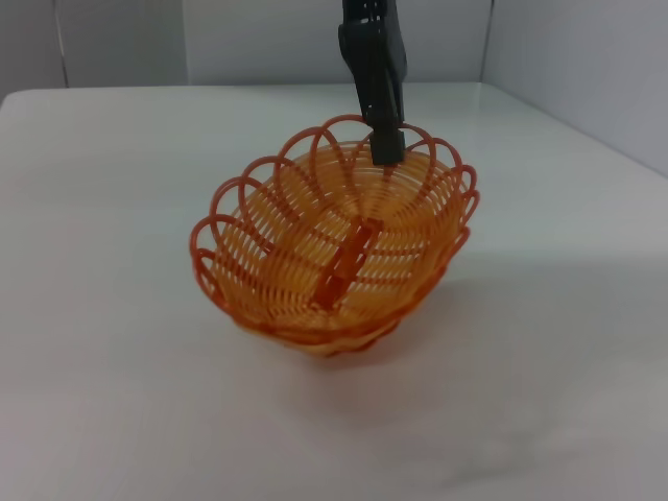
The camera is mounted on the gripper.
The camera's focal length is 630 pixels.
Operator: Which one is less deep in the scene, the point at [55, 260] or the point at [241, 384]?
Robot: The point at [241, 384] is closer to the camera.
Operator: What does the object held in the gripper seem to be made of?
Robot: Woven plastic or wicker-like strands
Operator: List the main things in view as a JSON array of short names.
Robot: ["orange woven basket", "black gripper finger", "white tabletop", "pale grey wall"]
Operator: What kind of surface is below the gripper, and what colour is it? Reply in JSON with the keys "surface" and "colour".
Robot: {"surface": "smooth, flat tabletop", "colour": "white"}
